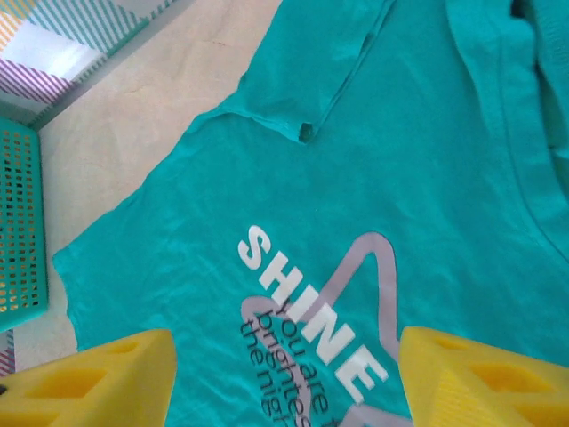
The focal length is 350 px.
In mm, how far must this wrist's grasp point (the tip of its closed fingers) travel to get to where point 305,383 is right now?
179

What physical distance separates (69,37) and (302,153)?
0.35 metres

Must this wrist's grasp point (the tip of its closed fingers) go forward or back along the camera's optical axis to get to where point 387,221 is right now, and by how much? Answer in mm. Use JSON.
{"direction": "forward", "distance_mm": 122}

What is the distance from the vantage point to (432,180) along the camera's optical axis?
0.20 meters

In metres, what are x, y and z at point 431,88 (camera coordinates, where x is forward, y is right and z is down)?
(0.200, 0.087, -0.073)

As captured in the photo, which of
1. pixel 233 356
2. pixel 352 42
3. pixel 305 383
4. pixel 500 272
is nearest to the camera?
pixel 500 272

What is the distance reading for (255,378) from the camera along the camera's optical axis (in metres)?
0.28

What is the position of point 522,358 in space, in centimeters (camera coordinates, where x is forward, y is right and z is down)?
(7.0, 4.9, 2.9)

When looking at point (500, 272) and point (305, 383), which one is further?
point (305, 383)

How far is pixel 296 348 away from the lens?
25.3 cm

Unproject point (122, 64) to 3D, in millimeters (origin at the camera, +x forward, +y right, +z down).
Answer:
(400, -183, -173)

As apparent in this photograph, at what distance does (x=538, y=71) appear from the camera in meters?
0.17

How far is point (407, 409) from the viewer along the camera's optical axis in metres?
0.21

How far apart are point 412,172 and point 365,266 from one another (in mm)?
65

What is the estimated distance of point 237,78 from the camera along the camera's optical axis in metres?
0.29

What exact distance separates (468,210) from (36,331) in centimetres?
62.6

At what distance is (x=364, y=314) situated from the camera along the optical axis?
223 millimetres

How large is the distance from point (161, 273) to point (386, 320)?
0.746ft

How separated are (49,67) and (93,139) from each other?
121 millimetres

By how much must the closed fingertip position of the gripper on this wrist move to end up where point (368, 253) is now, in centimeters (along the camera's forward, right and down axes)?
(12.9, 5.4, -1.0)

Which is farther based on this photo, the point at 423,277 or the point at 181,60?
the point at 181,60

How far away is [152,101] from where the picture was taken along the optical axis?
0.36m

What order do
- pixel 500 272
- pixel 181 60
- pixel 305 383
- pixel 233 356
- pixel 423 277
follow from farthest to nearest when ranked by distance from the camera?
pixel 181 60, pixel 233 356, pixel 305 383, pixel 423 277, pixel 500 272

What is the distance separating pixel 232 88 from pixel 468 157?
0.20m

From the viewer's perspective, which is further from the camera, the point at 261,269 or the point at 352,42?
the point at 261,269

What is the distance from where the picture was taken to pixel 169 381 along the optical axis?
0.09 metres

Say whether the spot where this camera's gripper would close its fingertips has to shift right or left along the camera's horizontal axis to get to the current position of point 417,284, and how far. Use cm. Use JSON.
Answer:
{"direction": "right", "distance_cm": 7.9}
